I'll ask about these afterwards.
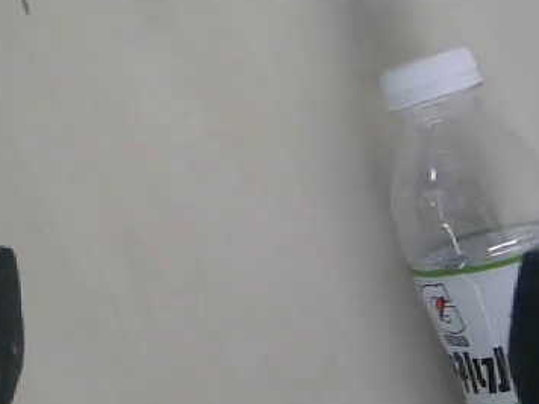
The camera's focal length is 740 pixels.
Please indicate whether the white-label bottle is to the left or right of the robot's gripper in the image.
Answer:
right
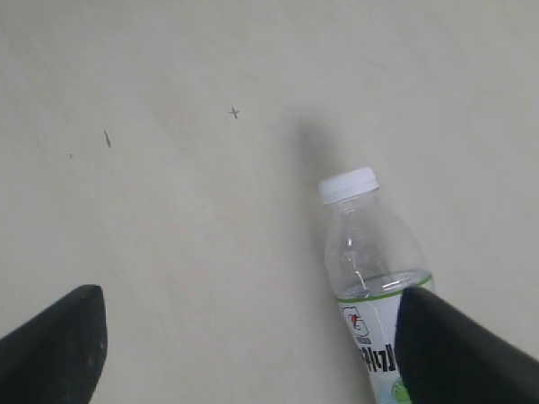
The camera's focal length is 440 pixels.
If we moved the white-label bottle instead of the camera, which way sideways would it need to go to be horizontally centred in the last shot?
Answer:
left
